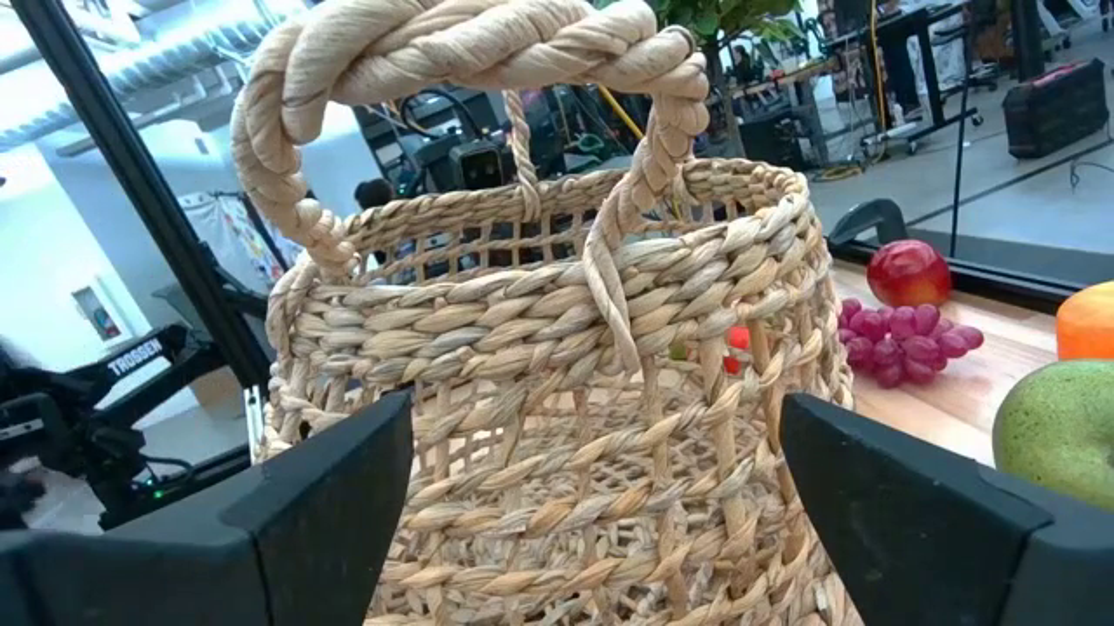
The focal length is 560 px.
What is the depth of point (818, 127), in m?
4.62
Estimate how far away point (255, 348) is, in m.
0.72
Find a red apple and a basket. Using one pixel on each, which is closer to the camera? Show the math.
Red apple: at (907, 270), depth ≈ 48.2 cm
Basket: at (604, 512), depth ≈ 14.8 cm
Compare the depths: 14.8 < 48.2
Answer: basket
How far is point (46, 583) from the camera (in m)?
0.04
